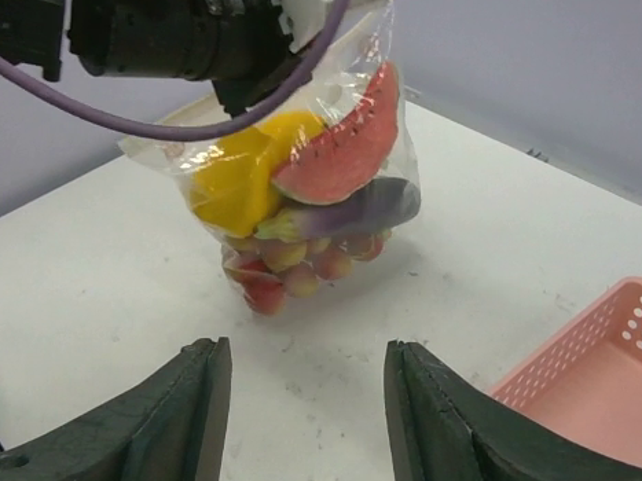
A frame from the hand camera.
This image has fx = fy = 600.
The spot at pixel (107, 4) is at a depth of 0.313 metres.
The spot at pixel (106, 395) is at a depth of 0.558 metres.
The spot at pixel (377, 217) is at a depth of 0.576 metres.
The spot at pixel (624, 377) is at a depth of 0.545 metres.
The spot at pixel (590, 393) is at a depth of 0.535 metres.
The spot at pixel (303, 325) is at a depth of 0.612 metres.
